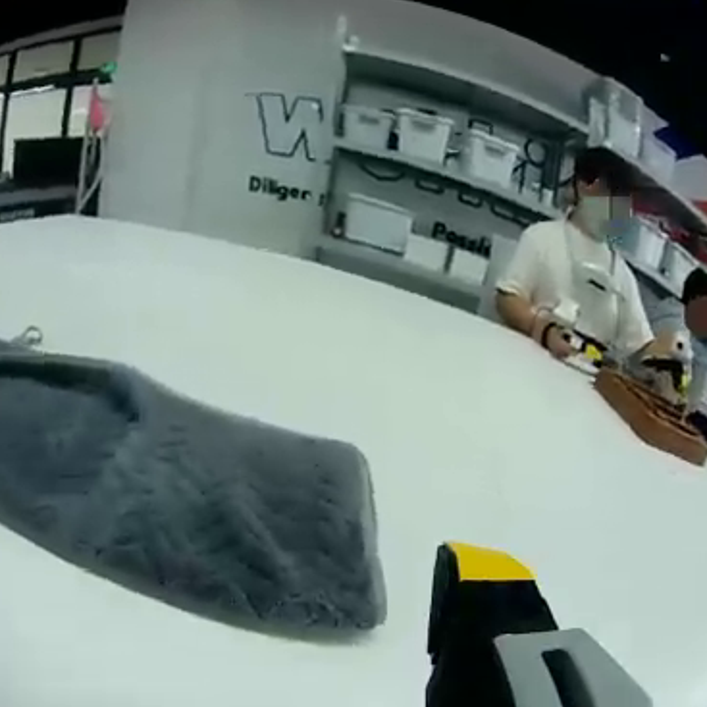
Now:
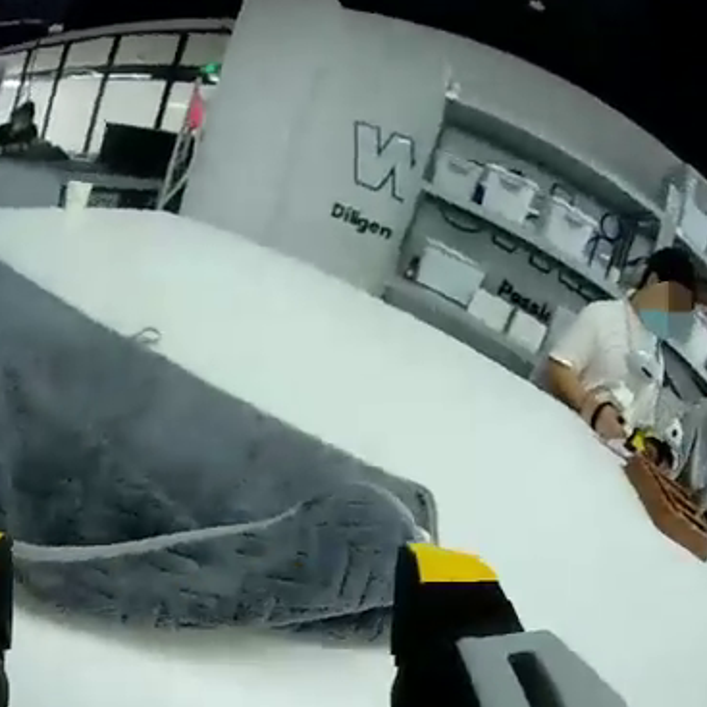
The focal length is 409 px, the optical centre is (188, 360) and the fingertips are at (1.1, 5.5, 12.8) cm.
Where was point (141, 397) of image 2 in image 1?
[48, 404]
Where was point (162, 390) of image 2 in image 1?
[66, 392]
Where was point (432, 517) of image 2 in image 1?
[371, 478]
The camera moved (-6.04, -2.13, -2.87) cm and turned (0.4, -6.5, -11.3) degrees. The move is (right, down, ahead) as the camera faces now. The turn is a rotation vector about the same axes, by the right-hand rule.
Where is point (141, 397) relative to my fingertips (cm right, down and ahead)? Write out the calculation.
Same point in image 1: (48, 404)
Lens distortion: too large to triangulate
Depth: about 35.2 cm
Right of the camera = (x - centre x) * depth / focal length = (141 - 188) * 35.2 / 409 = -4.0 cm
Down from the camera = (y - centre y) * depth / focal length = (397 - 360) * 35.2 / 409 = 3.2 cm
Offset = (right, down, depth) - fingertips = (-4.0, 3.2, 35.2) - (1.1, 5.5, 12.8) = (-5.1, -2.3, 22.4) cm
Would closing now pinch that exact spot? no
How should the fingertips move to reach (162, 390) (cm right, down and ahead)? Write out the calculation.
Same point in image 1: (66, 392)
Lens distortion: too large to triangulate
Depth: about 37.2 cm
Right of the camera = (x - centre x) * depth / focal length = (162 - 188) * 37.2 / 409 = -2.4 cm
Down from the camera = (y - centre y) * depth / focal length = (390 - 360) * 37.2 / 409 = 2.7 cm
Offset = (right, down, depth) - fingertips = (-2.4, 2.7, 37.2) - (1.1, 5.5, 12.8) = (-3.5, -2.8, 24.4) cm
Would closing now pinch that exact spot? no
